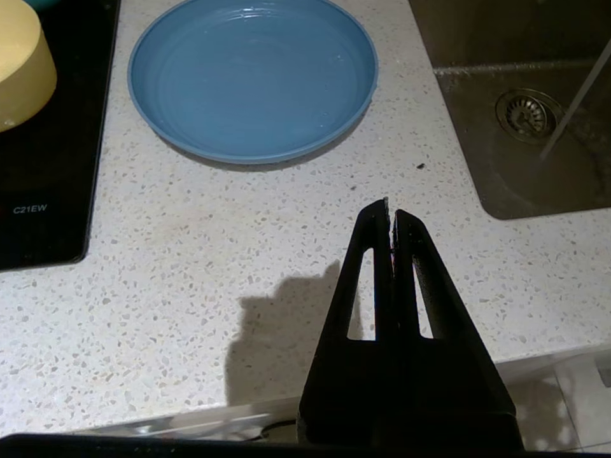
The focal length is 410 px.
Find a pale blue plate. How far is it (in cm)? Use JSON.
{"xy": [253, 70], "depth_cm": 36.9}
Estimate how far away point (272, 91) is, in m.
0.36
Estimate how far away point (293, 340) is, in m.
0.27
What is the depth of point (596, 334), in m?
0.28
